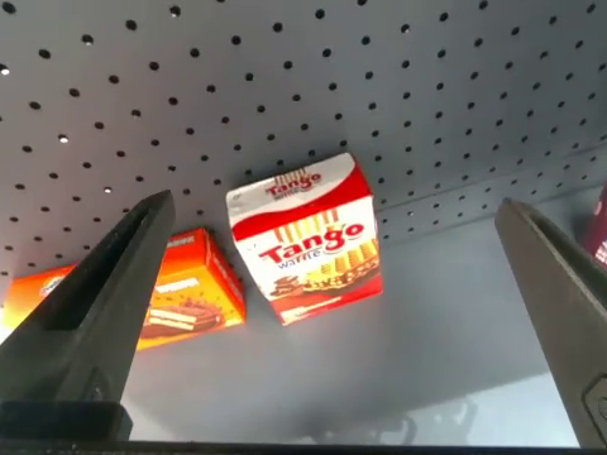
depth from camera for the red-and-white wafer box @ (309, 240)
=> 30 centimeters
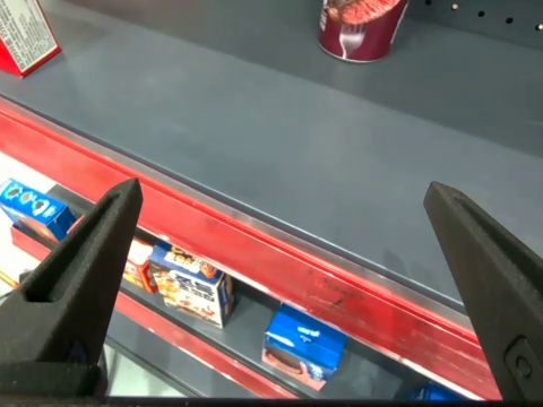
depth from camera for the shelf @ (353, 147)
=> 30 centimeters
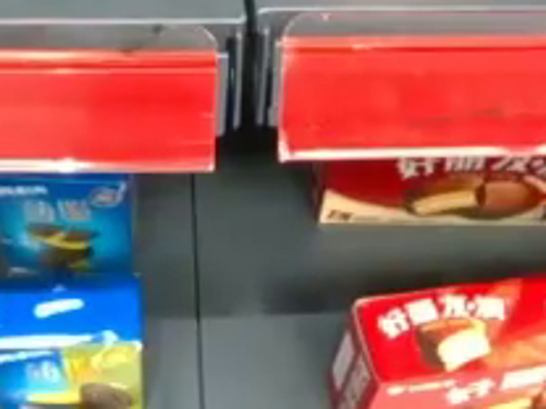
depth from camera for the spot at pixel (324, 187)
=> 66 centimeters
